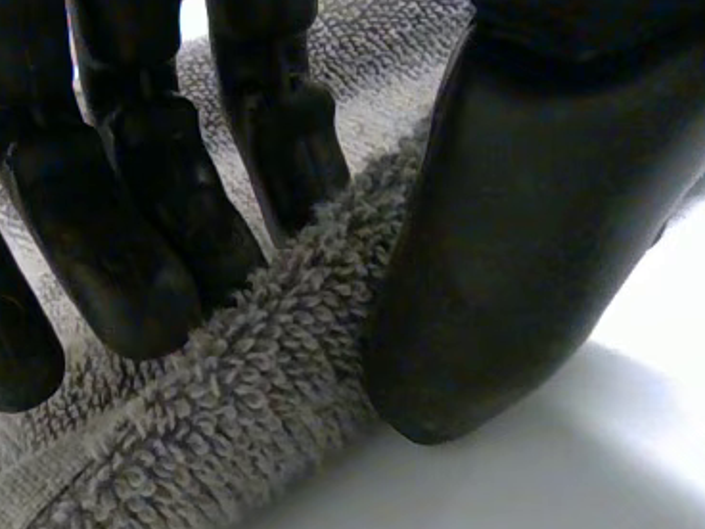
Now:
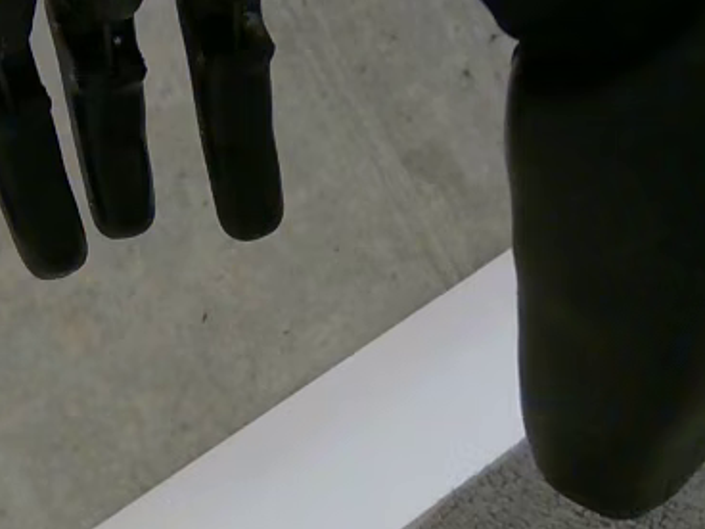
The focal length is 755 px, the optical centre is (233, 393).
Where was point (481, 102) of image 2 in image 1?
out of view
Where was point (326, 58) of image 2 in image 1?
out of view
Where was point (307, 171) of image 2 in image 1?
out of view
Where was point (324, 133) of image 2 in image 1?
out of view
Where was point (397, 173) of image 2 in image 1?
out of view
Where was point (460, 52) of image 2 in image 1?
out of view
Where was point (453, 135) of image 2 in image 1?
out of view
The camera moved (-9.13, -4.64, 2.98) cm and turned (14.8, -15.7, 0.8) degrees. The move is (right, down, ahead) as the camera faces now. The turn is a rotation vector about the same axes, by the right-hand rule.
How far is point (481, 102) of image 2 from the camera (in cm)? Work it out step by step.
In image 1: out of view, so can't triangulate
Depth ≈ 65.6 cm
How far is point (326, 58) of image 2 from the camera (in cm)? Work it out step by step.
In image 1: out of view, so can't triangulate
Depth ≈ 63.1 cm
